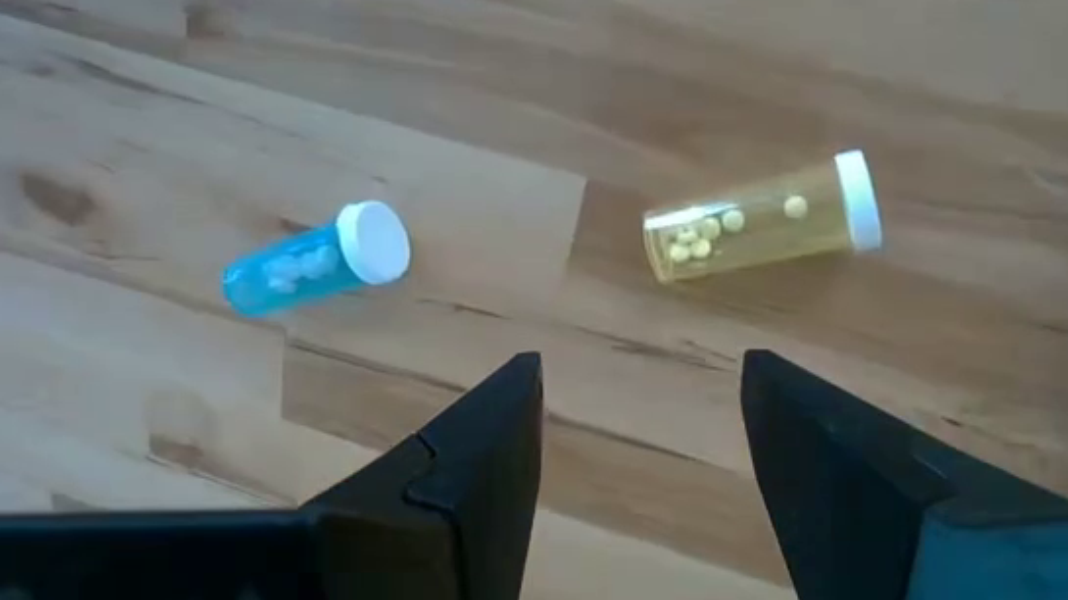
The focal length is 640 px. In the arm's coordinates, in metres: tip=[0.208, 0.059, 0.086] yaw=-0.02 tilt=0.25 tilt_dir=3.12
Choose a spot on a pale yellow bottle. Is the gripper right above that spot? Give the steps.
Pale yellow bottle: at (804, 214)
Where the gripper would land: (706, 222)
Error right in the image ≈ 0.029 m
Error up in the image ≈ 0.004 m
Image right, in the arm's axes = (cos(yaw), sin(yaw)) = (cos(-0.02), sin(-0.02)) = (1.000, -0.020)
Image up, in the arm's axes = (-sin(yaw), cos(yaw)) = (0.020, 1.000)
Move = error right × image right + error up × image up = 0.029 × (1.000, -0.020) + 0.004 × (0.020, 1.000) = (0.029, 0.003) m
Goal = tip + move = (0.208, 0.059) + (0.029, 0.003) = (0.237, 0.062) m
Length of the move = √(0.029² + 0.003²) = 0.029 m
Lined up (within 0.02 m)? 0.029 ≥ 0.02, so no
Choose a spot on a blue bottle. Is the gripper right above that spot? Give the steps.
Blue bottle: at (351, 253)
Where the gripper would land: (706, 222)
Error right in the image ≈ -0.106 m
Error up in the image ≈ -0.010 m
Image right, in the arm's axes = (cos(yaw), sin(yaw)) = (cos(-0.02), sin(-0.02)) = (1.000, -0.020)
Image up, in the arm's axes = (-sin(yaw), cos(yaw)) = (0.020, 1.000)
Move = error right × image right + error up × image up = -0.106 × (1.000, -0.020) + (-0.010) × (0.020, 1.000) = (-0.106, -0.008) m
Goal = tip + move = (0.208, 0.059) + (-0.106, -0.008) = (0.102, 0.051) m
Length of the move = √((-0.106)² + (-0.008)²) = 0.106 m
Lined up (within 0.02 m)? 0.106 ≥ 0.02, so no
